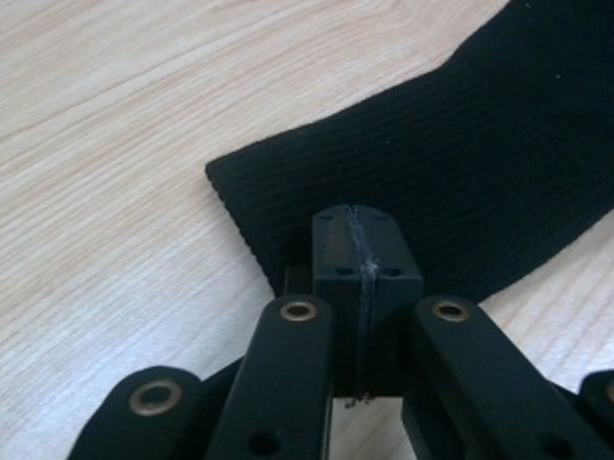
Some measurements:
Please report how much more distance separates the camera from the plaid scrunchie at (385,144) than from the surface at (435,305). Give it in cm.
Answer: I'd need a view that shows the plaid scrunchie, and this one doesn't.
